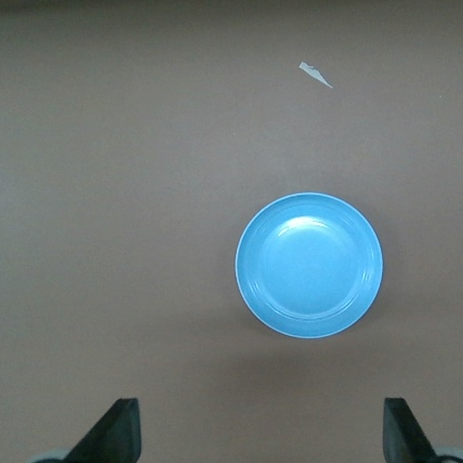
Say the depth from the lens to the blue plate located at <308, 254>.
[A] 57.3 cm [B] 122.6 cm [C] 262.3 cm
A
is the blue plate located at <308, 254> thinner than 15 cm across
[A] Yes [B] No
B
